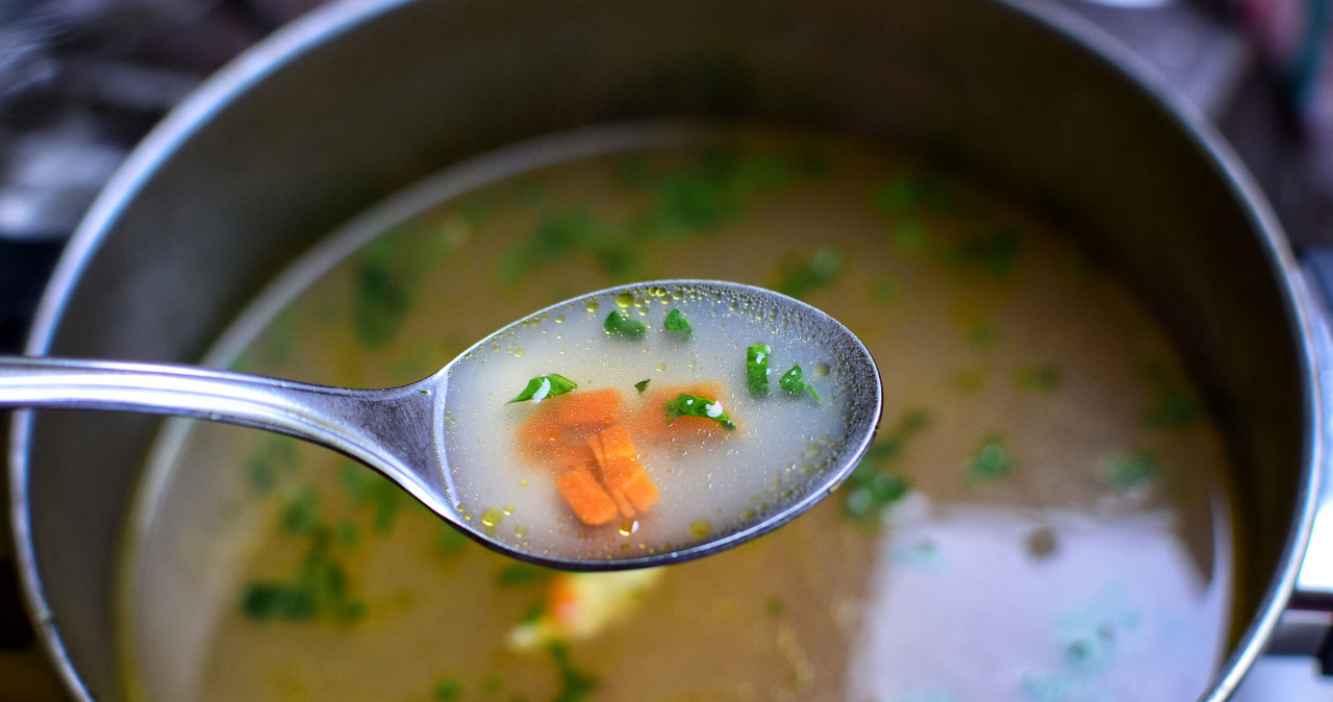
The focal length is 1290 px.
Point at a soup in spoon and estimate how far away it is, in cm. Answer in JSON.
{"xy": [653, 419], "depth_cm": 17.7}
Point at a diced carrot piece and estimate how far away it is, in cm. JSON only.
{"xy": [623, 471], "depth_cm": 17.2}
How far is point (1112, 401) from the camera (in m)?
0.232
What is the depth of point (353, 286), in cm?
25.9
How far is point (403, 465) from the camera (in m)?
0.170
